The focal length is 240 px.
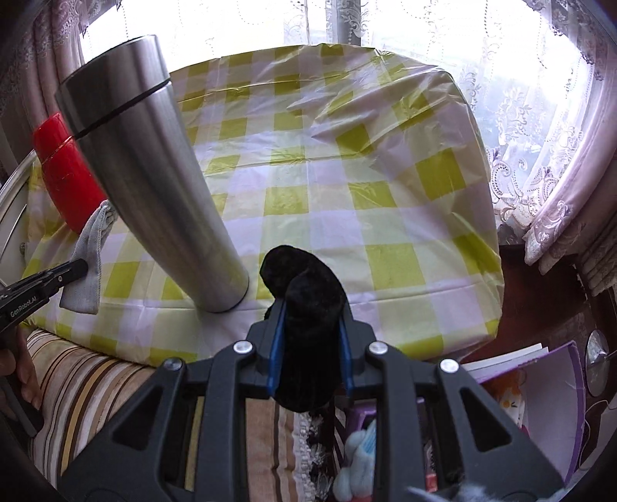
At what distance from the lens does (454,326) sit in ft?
0.613

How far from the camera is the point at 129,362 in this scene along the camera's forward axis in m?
0.172

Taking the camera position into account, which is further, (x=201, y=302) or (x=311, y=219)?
(x=311, y=219)

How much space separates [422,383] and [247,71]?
612mm

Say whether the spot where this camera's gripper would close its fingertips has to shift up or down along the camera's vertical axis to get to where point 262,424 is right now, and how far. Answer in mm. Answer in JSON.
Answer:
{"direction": "down", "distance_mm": 103}

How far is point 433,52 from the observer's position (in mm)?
441

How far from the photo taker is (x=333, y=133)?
0.380 meters

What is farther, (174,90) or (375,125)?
(174,90)

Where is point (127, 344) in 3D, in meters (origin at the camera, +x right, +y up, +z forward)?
(-0.200, -0.113, 0.180)

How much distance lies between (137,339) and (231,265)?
0.478ft

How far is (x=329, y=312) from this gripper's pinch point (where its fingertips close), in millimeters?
29

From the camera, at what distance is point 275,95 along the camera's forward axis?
0.441m

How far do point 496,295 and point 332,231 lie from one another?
207 millimetres

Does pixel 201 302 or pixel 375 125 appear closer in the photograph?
pixel 201 302

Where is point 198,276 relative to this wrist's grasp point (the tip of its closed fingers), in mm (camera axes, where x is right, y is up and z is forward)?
(-86, 10, 32)

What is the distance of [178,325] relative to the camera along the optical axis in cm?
19.8

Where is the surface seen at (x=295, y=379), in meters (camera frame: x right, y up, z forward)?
(-0.008, -0.069, 0.103)

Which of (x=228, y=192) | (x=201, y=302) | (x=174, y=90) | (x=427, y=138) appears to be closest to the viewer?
(x=201, y=302)

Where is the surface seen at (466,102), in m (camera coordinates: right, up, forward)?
(0.215, 0.192, 0.237)

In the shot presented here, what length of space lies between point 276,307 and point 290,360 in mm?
27

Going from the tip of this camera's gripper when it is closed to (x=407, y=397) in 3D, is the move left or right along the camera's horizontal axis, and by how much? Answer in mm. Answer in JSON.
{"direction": "right", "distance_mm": 26}

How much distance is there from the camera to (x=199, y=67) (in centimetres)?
42.8

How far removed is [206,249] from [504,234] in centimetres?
128.6

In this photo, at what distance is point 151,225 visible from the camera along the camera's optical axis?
0.114 metres

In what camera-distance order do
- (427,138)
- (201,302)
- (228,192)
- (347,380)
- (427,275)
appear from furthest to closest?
(228,192)
(427,138)
(427,275)
(201,302)
(347,380)

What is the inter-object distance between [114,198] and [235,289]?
0.132 metres

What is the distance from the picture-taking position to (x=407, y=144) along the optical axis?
28.8 cm
